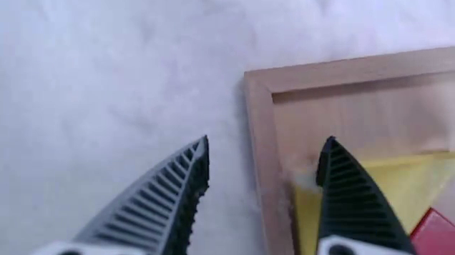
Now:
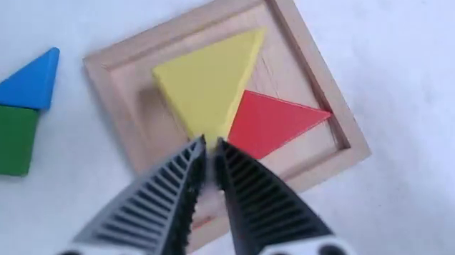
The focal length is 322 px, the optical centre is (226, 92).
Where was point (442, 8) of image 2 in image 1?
out of view
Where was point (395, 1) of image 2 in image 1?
out of view
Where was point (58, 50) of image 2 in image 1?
out of view
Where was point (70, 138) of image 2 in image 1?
out of view
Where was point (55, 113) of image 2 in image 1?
out of view
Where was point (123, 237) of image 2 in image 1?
on the gripper
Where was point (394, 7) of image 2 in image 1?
out of view
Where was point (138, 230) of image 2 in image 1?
on the gripper
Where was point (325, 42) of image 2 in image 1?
out of view
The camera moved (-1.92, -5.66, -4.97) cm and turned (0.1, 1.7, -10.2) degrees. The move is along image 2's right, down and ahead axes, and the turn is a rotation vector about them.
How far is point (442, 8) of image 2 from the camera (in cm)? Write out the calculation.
Same point in image 1: out of view, so can't triangulate
Depth ≈ 20.8 cm
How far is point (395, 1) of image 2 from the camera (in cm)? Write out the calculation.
Same point in image 1: out of view, so can't triangulate
Depth ≈ 20.6 cm
